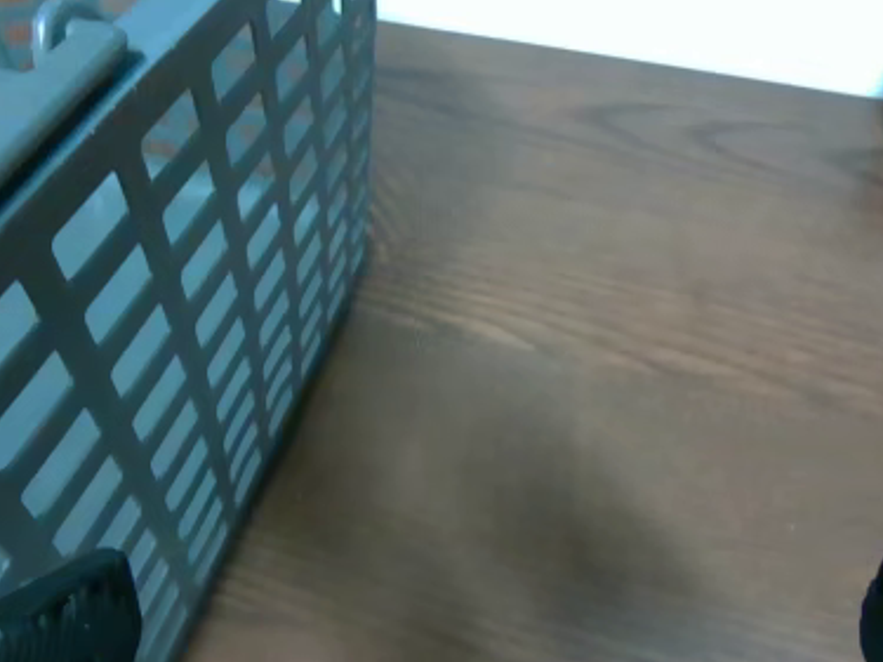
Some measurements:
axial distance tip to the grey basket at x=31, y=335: 6.7 cm.
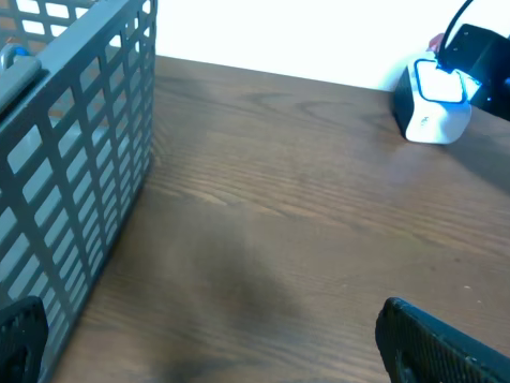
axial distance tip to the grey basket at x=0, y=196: 6.9 cm.
